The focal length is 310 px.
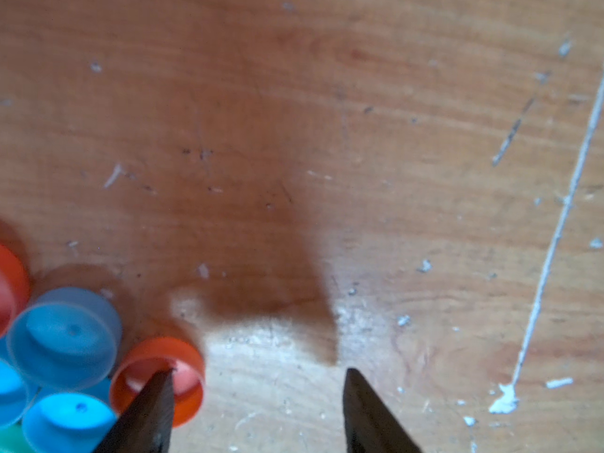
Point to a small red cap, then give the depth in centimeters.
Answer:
(187, 372), 9.3 centimeters

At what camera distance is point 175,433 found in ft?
0.34

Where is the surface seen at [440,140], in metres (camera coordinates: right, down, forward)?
(0.035, -0.021, 0.088)

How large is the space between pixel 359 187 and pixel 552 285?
75 mm

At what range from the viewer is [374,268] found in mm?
98

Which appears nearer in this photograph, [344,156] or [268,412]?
[344,156]

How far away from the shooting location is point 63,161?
0.07m

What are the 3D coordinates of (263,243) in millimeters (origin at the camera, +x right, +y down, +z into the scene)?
(-11, 4, 86)

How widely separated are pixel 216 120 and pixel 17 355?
0.253 feet

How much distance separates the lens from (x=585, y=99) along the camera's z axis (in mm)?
94

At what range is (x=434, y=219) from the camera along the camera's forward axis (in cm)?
9.6

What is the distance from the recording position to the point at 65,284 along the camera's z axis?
0.08m

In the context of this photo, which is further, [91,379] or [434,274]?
[434,274]

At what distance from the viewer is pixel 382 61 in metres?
0.08

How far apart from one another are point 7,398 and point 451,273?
0.440ft

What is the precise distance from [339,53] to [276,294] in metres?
0.06

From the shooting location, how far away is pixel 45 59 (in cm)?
5.8
